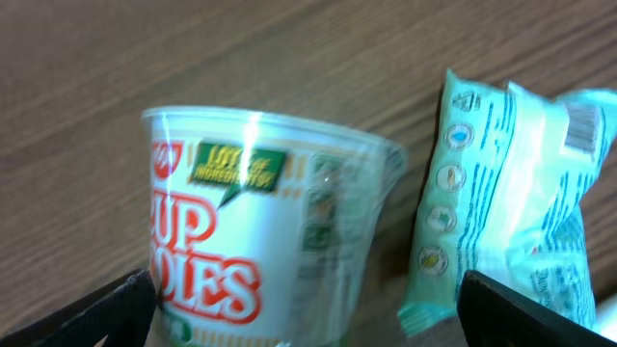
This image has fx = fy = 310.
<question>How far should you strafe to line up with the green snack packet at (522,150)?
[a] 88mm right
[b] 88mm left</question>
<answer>a</answer>
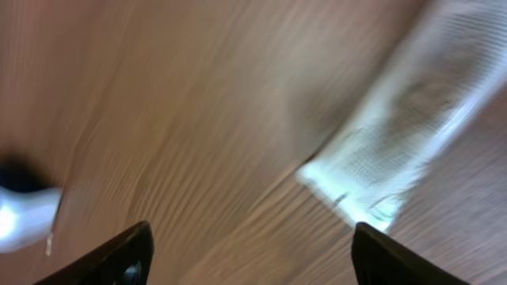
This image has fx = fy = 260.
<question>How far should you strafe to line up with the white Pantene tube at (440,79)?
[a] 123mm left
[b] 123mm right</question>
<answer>b</answer>
